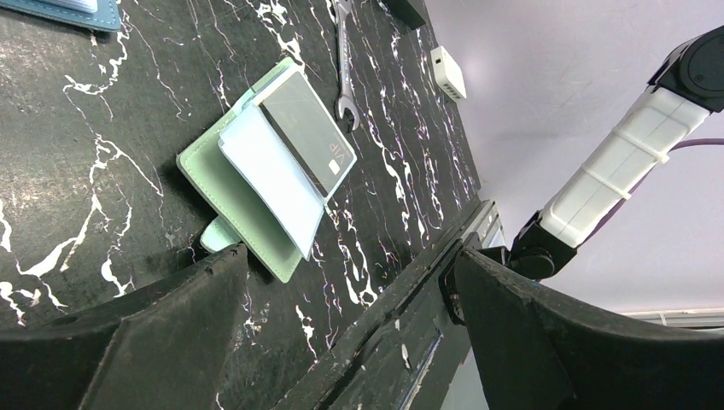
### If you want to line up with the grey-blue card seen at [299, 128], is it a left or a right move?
left

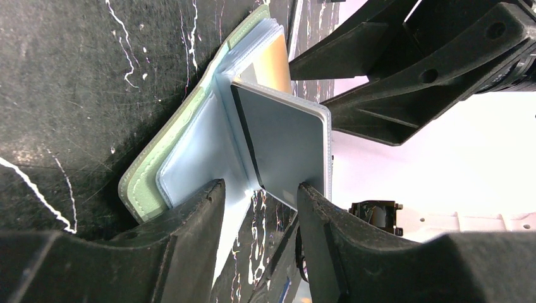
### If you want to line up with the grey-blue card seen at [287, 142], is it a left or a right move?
right

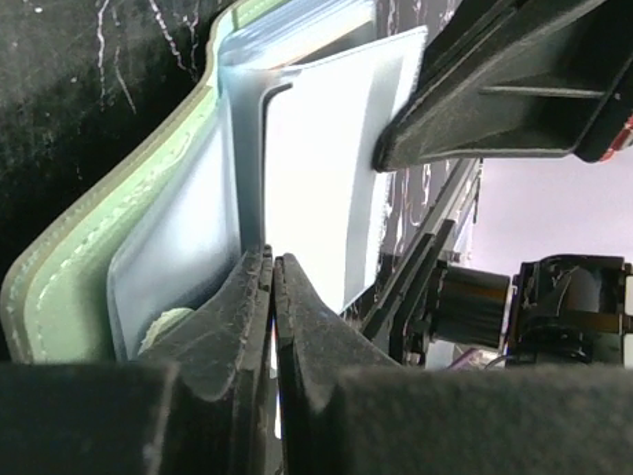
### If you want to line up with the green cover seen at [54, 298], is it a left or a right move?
left

